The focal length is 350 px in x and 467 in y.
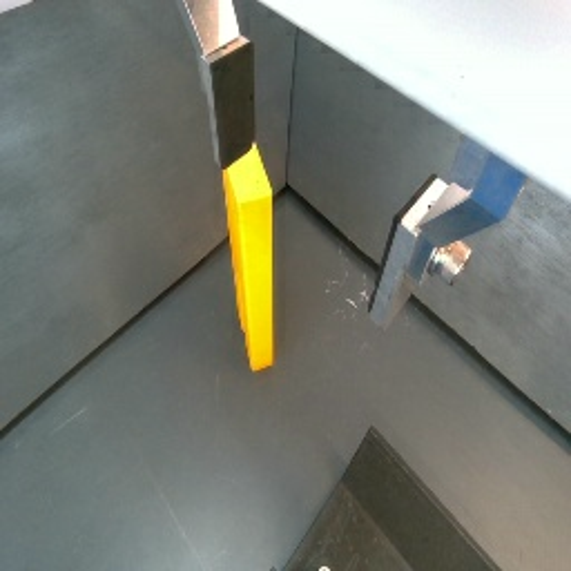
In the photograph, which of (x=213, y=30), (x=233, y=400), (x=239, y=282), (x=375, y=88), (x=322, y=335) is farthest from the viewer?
(x=375, y=88)

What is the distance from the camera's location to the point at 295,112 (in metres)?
0.405

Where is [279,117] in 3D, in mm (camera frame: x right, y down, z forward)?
(1, -147, 399)

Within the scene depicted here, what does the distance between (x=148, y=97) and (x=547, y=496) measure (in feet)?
1.370

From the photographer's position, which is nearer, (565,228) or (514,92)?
(514,92)

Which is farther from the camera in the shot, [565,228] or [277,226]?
[277,226]

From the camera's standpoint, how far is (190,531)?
25.1cm

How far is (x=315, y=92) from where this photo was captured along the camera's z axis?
0.392m

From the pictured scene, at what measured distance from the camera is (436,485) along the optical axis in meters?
0.266

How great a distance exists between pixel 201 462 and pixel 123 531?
2.52 inches

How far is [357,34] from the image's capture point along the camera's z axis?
0.080 metres

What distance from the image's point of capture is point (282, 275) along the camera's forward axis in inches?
14.12

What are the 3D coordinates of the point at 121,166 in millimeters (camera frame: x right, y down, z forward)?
(-143, -83, 315)

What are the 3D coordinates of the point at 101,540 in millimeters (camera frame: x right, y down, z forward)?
(-127, 136, 248)

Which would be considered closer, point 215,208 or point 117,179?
point 117,179

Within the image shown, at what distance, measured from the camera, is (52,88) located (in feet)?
0.941

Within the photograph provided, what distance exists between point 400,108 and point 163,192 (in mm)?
241

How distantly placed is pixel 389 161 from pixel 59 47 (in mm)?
305

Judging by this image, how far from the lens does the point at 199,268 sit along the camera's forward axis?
362mm

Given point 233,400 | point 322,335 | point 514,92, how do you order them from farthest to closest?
point 322,335, point 233,400, point 514,92

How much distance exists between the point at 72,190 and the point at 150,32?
0.438 feet

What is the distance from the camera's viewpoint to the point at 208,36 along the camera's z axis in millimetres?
120

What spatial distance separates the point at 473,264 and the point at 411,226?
0.785 ft
